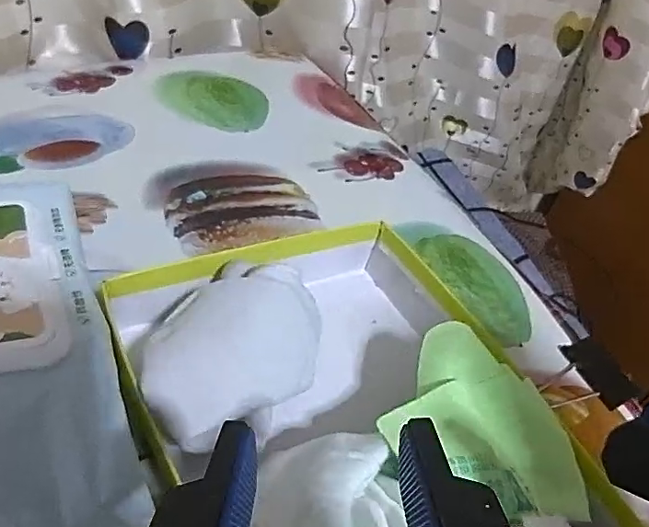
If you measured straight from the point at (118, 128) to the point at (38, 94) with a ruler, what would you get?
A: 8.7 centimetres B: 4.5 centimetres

A

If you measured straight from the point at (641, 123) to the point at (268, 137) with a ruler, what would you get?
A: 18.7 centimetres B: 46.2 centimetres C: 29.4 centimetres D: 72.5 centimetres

D

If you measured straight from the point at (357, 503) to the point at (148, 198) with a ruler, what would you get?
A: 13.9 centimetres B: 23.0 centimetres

B

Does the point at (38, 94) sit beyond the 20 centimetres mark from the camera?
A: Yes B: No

A

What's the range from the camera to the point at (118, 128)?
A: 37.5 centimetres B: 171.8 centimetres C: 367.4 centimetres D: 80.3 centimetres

A

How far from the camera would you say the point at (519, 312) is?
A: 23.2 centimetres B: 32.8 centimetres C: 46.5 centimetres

B

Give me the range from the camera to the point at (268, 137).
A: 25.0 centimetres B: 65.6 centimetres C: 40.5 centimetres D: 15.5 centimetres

C

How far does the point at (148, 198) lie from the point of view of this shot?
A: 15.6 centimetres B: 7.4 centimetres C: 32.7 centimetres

C

